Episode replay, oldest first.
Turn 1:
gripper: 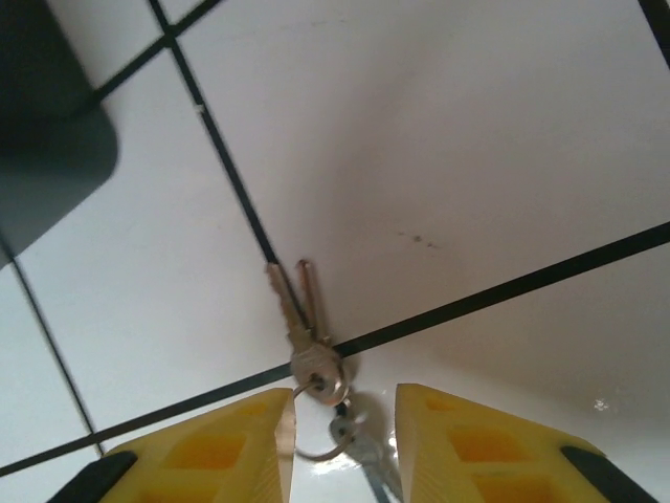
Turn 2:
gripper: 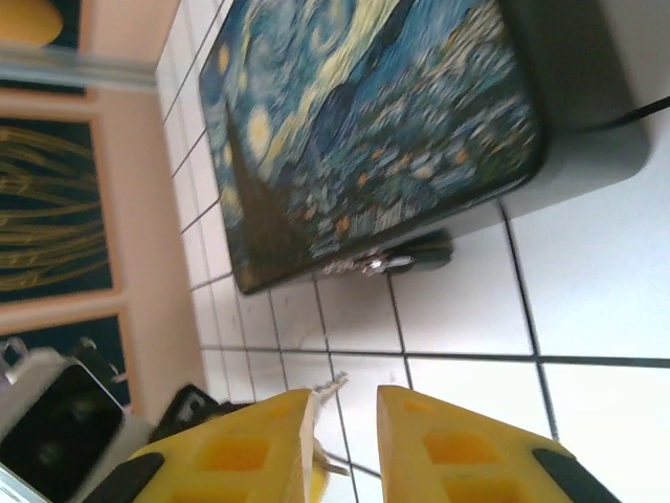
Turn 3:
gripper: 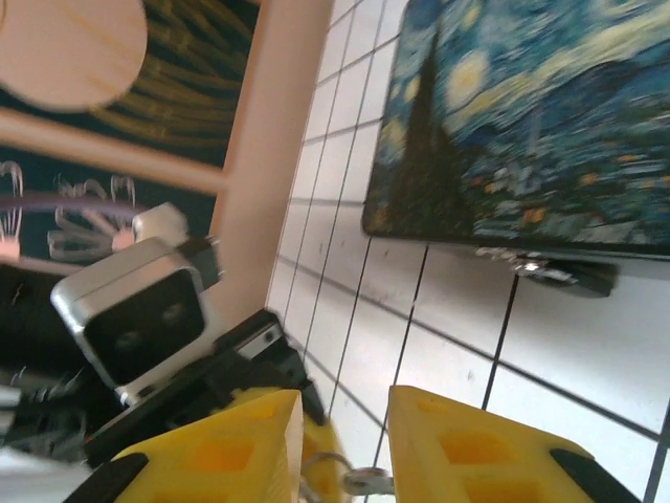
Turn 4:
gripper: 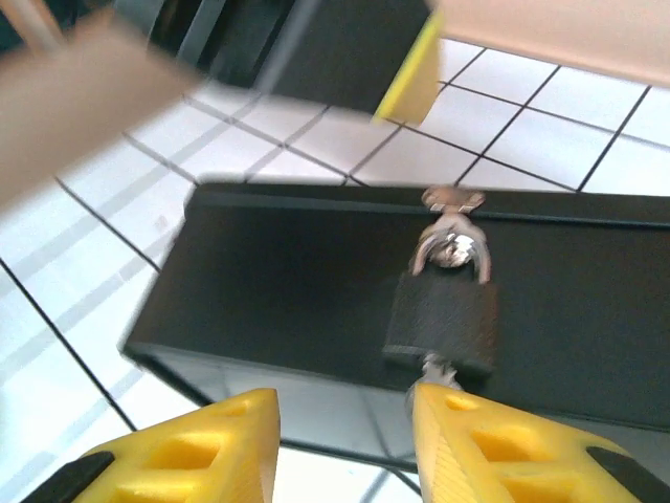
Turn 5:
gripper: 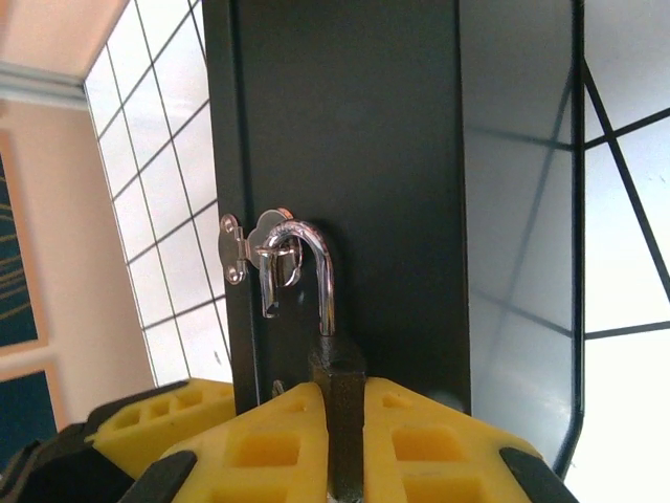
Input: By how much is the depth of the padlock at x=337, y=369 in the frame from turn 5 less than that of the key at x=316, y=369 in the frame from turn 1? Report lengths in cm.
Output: 3.0
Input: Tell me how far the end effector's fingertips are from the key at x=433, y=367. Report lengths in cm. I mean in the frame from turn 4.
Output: 4.0
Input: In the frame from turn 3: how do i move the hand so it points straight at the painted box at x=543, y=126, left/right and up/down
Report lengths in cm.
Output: right: 8.5, then up: 4.4
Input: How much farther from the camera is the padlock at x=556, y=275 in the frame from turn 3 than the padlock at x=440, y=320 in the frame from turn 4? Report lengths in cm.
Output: 7.6
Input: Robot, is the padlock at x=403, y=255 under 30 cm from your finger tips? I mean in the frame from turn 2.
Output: Yes
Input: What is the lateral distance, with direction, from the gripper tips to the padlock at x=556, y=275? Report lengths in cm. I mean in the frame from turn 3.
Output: right: 10.5
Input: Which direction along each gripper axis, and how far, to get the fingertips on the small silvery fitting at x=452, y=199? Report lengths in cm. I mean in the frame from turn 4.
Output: right: 4.4, then up: 2.0, then forward: 8.7
